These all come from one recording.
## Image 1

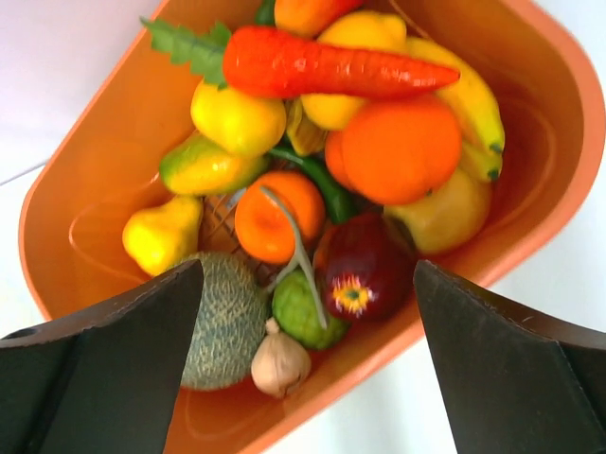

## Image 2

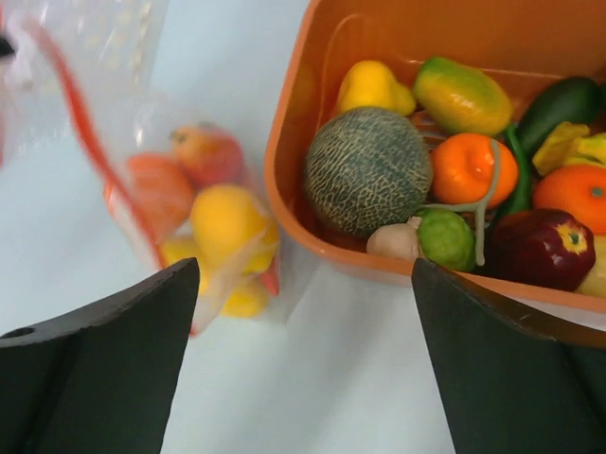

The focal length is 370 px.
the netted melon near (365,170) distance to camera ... 30.5cm.
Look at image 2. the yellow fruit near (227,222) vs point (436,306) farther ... The yellow fruit near (227,222).
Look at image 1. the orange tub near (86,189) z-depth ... 33.8cm.
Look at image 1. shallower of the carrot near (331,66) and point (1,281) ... The carrot near (331,66).
